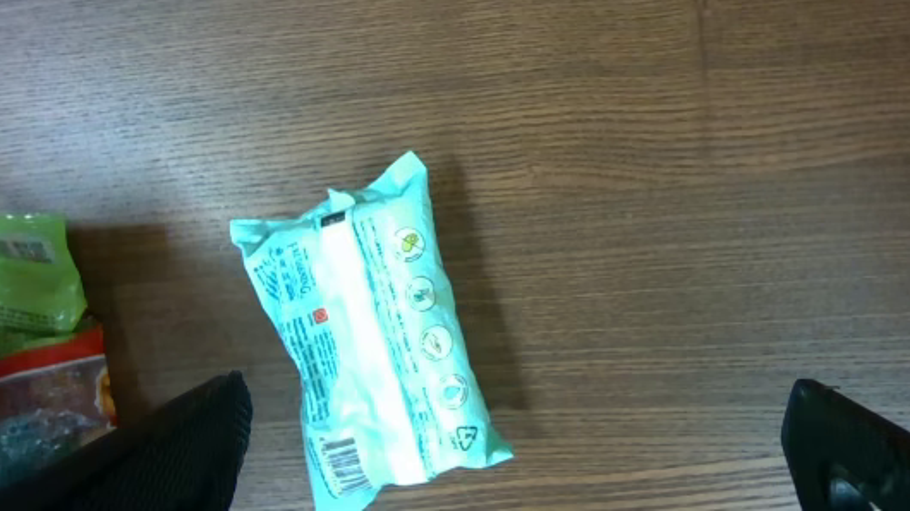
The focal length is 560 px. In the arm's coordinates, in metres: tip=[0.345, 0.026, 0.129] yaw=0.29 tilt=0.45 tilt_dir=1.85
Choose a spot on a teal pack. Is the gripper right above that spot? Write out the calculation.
Teal pack: pixel (344, 263)
Where the gripper would land: (517, 292)
Gap right in the image ≈ -0.065 m
Gap up in the image ≈ 0.014 m
Image right, in the arm's axes = (cos(yaw), sin(yaw)) = (cos(0.29), sin(0.29)) = (0.958, 0.286)
Image up, in the arm's axes = (-sin(yaw), cos(yaw)) = (-0.286, 0.958)
Move = gap right × image right + gap up × image up = -0.065 × (0.958, 0.286) + 0.014 × (-0.286, 0.958) = (-0.066, -0.005) m
Target = tip + move = (0.345, 0.026) + (-0.066, -0.005) = (0.279, 0.021) m
Distance to move = √((-0.066)² + (-0.005)²) = 0.066 m
Lined up (within 0.02 m)? 0.066 ≥ 0.02, so no
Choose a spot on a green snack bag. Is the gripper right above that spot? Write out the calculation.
Green snack bag: pixel (28, 288)
Where the gripper would land: (517, 292)
Gap right in the image ≈ -0.197 m
Gap up in the image ≈ 0.002 m
Image right, in the arm's axes = (cos(yaw), sin(yaw)) = (cos(0.29), sin(0.29)) = (0.958, 0.286)
Image up, in the arm's axes = (-sin(yaw), cos(yaw)) = (-0.286, 0.958)
Move = gap right × image right + gap up × image up = -0.197 × (0.958, 0.286) + 0.002 × (-0.286, 0.958) = (-0.189, -0.054) m
Target = tip + move = (0.345, 0.026) + (-0.189, -0.054) = (0.156, -0.028) m
Distance to move = √((-0.189)² + (-0.054)²) = 0.197 m
Lined up (within 0.02 m)? 0.197 ≥ 0.02, so no
